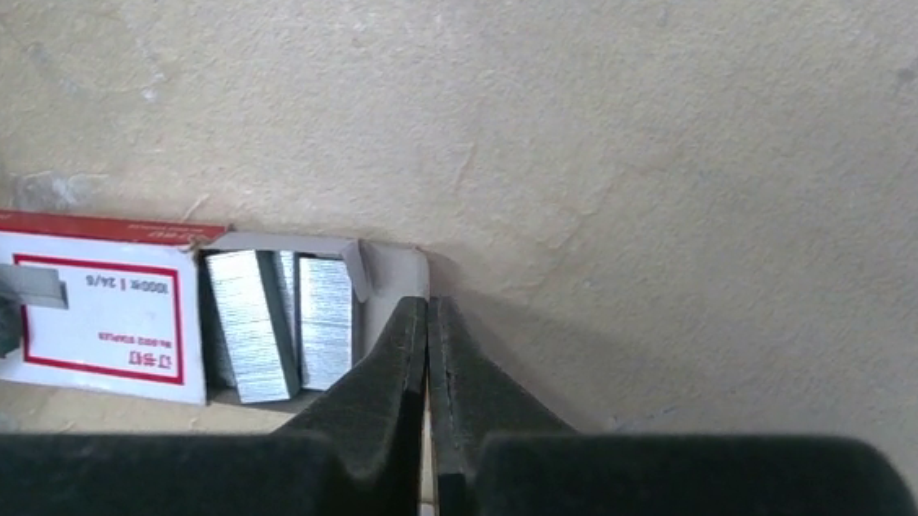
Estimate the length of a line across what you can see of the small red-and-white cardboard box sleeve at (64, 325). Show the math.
Actual size ≈ 4.0 cm
Endpoints: (58, 384), (77, 218)
Size in pixels = sqrt((77 - 58)^2 + (384 - 218)^2) = 167 px
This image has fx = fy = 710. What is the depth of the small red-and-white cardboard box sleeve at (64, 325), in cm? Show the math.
Depth = focal length * actual size / size in pixels = 710 * 4.0 / 167 = 17.0 cm
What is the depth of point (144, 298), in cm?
15.6
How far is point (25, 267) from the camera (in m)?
0.16
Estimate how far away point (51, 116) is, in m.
0.17
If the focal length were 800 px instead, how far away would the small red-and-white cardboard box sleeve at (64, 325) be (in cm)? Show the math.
Depth = focal length * actual size / size in pixels = 800 * 4.0 / 167 = 19.2 cm
